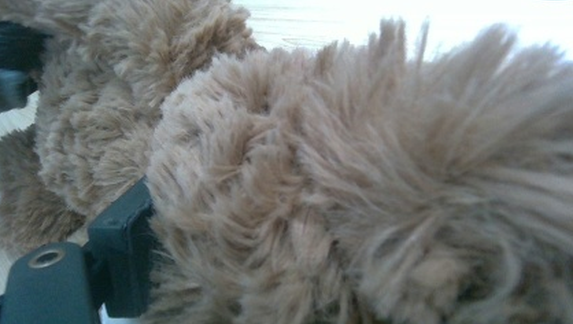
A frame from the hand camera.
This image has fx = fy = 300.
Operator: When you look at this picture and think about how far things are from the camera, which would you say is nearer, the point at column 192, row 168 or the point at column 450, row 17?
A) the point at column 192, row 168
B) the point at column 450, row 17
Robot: A
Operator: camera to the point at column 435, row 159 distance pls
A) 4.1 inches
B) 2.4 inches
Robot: B
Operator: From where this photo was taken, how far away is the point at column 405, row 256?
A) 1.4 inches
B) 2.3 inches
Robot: B
